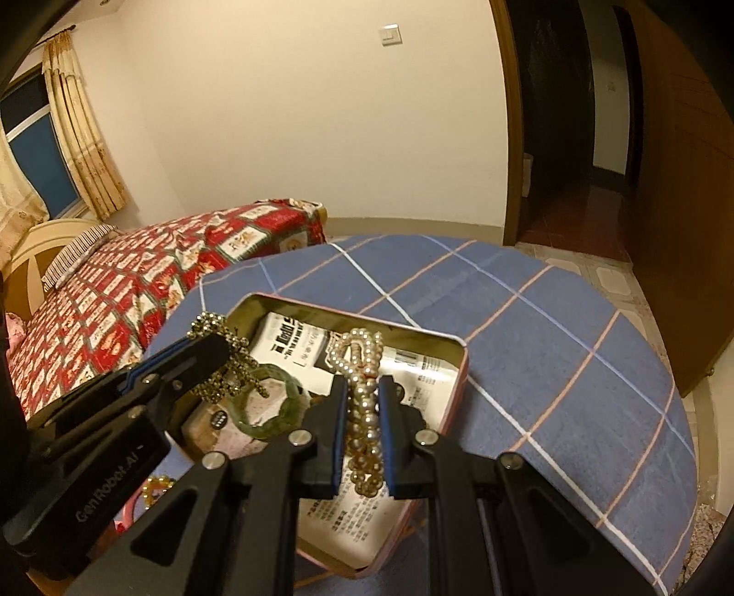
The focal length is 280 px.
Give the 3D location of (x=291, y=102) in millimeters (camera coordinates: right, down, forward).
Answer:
(-332, -1037, 1070)

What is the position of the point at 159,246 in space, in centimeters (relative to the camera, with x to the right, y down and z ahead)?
(-52.6, -17.6, 59.3)

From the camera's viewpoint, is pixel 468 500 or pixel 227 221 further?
pixel 227 221

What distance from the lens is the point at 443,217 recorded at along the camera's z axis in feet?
4.277

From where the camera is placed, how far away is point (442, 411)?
0.174m

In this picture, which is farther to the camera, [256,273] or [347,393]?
[256,273]

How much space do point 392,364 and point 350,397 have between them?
97 mm

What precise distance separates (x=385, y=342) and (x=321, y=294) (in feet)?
0.351

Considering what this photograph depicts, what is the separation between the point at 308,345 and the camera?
0.241 m

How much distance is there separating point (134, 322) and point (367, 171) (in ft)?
4.021

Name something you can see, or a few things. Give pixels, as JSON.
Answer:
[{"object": "tin", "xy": [452, 381]}]

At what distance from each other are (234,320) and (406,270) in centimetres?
17.6

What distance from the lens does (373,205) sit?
1388 millimetres

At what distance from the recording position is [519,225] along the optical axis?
136.7cm

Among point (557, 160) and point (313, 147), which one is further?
point (557, 160)

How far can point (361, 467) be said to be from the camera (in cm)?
9.7

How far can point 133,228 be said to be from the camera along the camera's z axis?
1.618 meters

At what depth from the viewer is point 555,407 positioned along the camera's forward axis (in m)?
0.151
